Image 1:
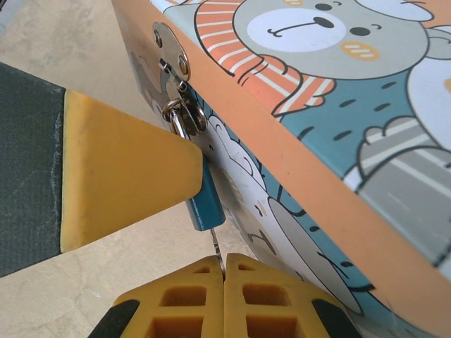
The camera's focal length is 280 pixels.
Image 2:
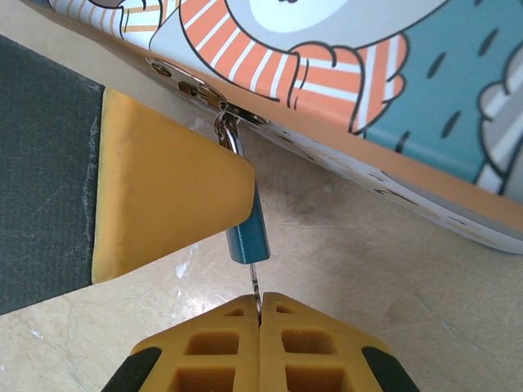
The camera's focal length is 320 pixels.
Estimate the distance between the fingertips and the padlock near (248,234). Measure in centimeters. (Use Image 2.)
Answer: About 2.6 cm straight-line.
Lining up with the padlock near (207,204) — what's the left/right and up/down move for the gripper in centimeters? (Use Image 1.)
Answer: Roughly 0.6 cm to the left and 2.4 cm up.
